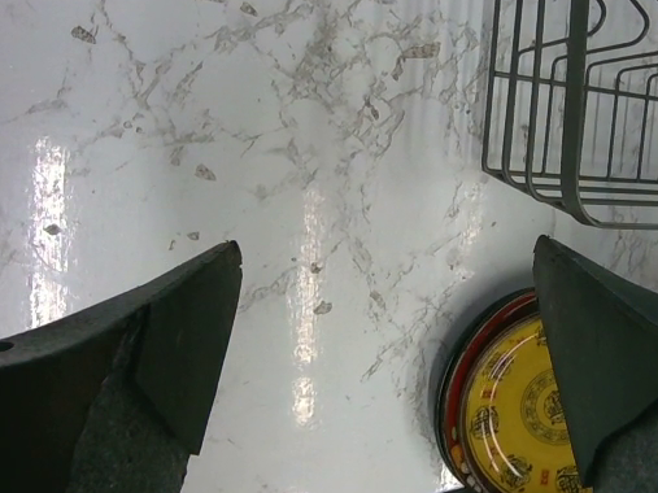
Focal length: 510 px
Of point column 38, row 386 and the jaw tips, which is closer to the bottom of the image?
point column 38, row 386
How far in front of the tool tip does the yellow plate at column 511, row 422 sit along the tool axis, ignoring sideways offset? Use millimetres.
roughly 17 mm
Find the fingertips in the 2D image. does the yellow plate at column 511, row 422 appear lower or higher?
lower
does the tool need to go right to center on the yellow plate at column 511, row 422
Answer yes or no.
yes
